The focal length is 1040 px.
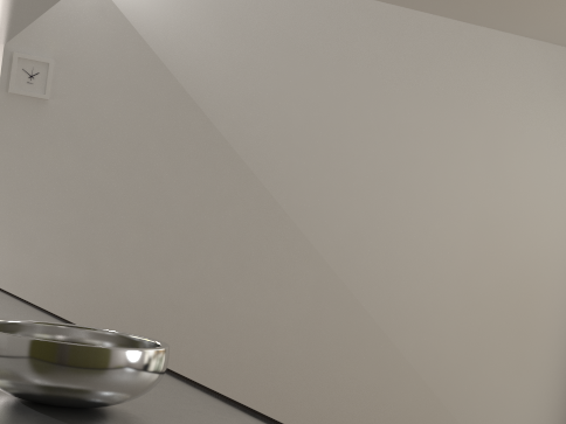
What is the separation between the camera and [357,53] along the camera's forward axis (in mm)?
5319

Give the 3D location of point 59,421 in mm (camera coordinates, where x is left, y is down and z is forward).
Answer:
(304, 284, 1380)

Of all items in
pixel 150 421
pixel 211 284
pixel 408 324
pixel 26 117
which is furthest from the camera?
pixel 408 324

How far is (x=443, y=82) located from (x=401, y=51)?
0.29m

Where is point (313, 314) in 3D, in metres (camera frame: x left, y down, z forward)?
(-0.16, 0.52, 5.24)

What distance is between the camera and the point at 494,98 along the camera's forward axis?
567 cm

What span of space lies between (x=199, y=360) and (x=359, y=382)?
90cm

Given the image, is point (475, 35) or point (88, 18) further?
point (475, 35)

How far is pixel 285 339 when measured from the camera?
5172 mm

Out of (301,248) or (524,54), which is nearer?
(301,248)

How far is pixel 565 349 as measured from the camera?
591cm

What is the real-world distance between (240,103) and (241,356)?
1237 millimetres

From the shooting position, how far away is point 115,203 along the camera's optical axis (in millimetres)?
4792

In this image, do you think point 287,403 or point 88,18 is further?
point 287,403

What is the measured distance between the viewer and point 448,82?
5.55m

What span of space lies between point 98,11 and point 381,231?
1808mm

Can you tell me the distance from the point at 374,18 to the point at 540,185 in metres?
1.34

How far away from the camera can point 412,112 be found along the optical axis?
17.9 feet

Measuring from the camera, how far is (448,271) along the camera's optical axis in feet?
18.3

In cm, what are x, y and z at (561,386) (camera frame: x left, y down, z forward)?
(-156, 98, 590)

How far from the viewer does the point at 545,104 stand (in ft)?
19.1

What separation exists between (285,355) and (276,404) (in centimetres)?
25

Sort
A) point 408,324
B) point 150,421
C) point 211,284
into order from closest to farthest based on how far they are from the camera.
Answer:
point 150,421
point 211,284
point 408,324
